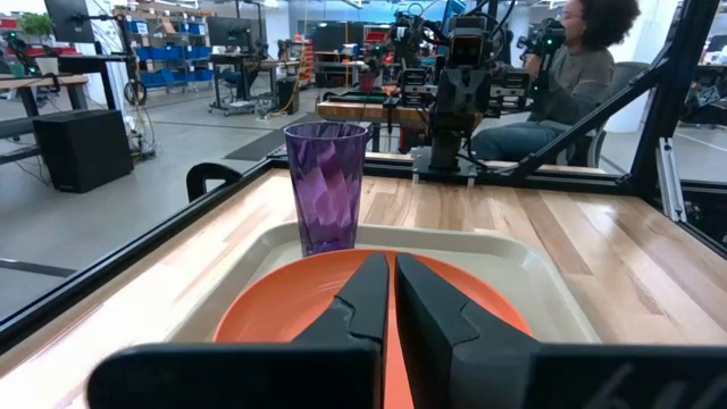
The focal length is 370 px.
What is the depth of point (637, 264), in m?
0.459
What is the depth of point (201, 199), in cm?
58.3
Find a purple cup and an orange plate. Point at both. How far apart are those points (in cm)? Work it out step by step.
Purple cup: at (326, 143), depth ≈ 35.9 cm
Orange plate: at (284, 301), depth ≈ 32.9 cm
Offset across the image ≈ 15.0 cm
Depth offset = 35.9 - 32.9 = 3.0 cm
Distance = √(offset across the image² + depth offset²) = √(15.0² + 3.0²) = 15.3 cm
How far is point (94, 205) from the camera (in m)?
2.567
